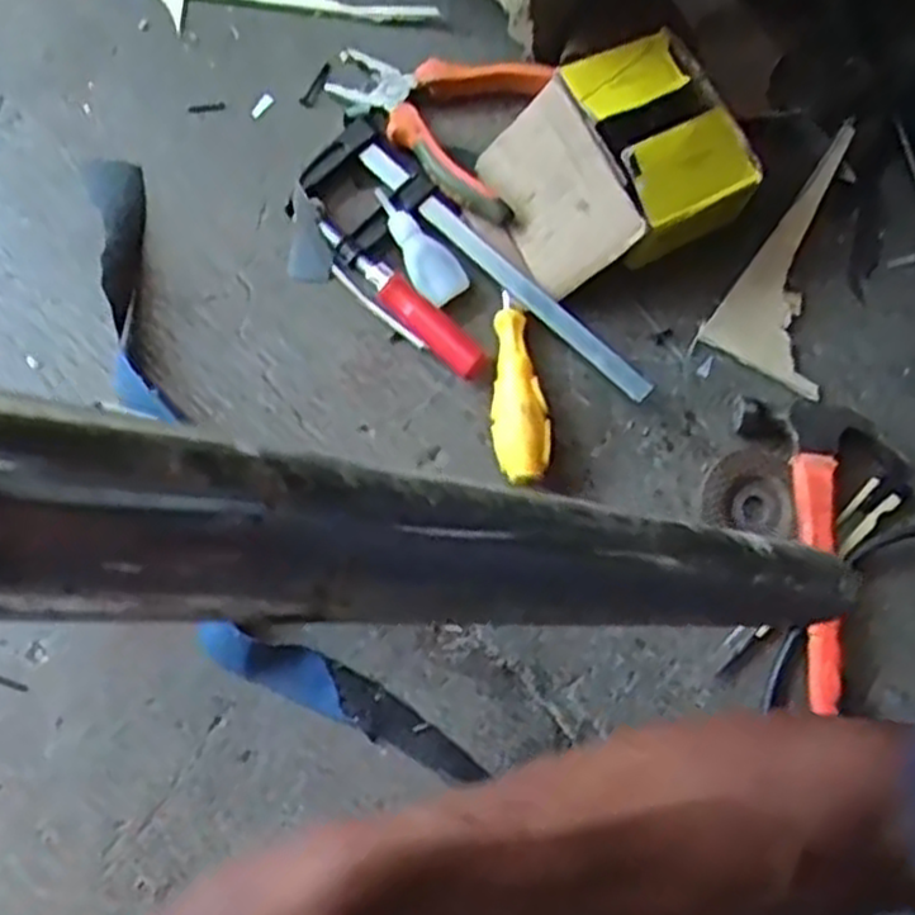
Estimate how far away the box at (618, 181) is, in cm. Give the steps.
Edges: (513, 239), (736, 121)
Physical span parallel to the image plane ≈ 15.2 cm
Apparent span = √((736 - 513)² + (239 - 121)²) = 252 px
Focal length ≈ 920 px
Distance = focal length × physical span / apparent span = 920 × 15.2 / 252 = 55.5 cm
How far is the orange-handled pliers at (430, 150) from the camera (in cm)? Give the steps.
Edges: (342, 53), (505, 224)
Physical span parallel to the image plane ≈ 15.0 cm
Apparent span = √((505 - 342)² + (224 - 53)²) = 236 px
Distance = focal length × physical span / apparent span = 920 × 15.0 / 236 = 58.5 cm
